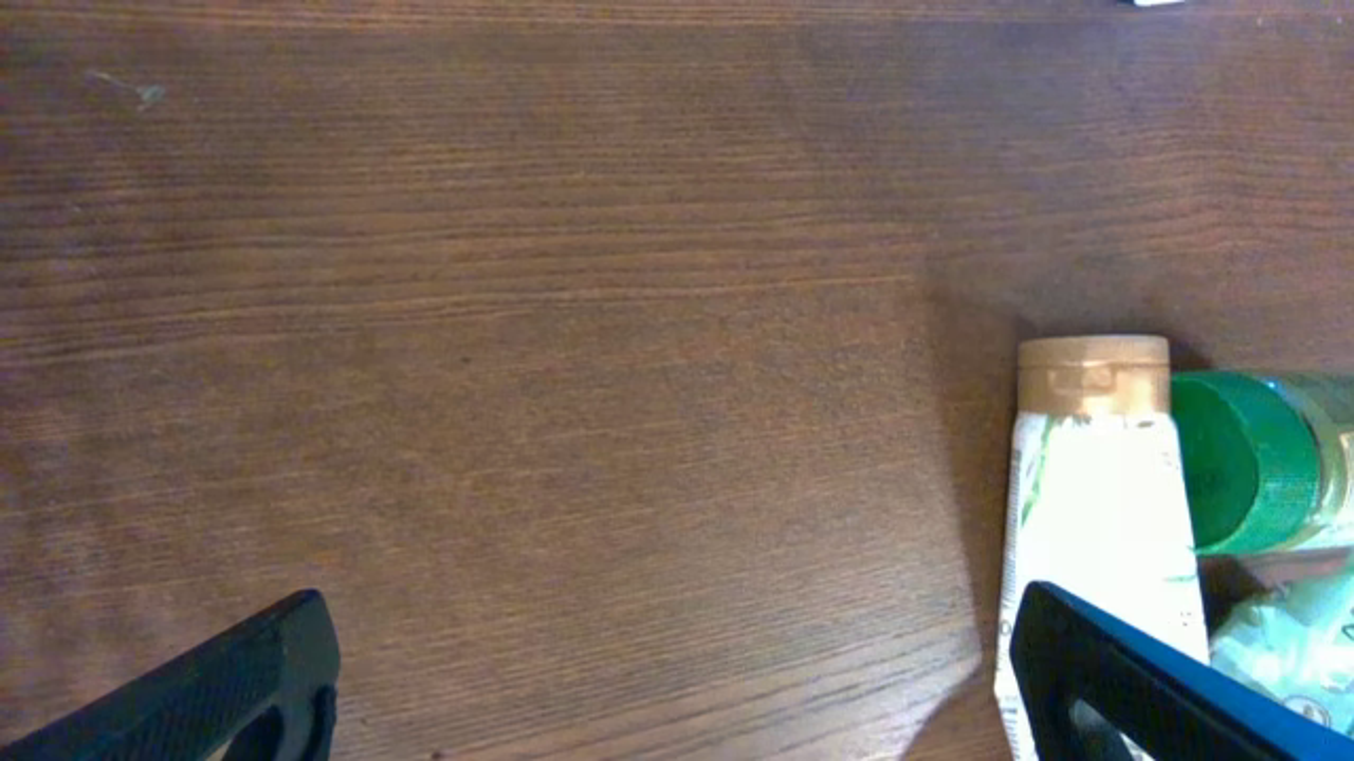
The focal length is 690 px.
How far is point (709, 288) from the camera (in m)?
0.257
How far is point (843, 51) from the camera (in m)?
0.278
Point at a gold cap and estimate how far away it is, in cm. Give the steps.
Location: (1088, 373)
Edges: (1093, 337), (1093, 413)
Apparent size = 413 − 337 = 76 px
Real size ≈ 2.7 cm
Depth = focal length × real size ÷ apparent size = 690 × 2.7 ÷ 76 = 24.5 cm
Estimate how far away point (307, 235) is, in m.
0.230
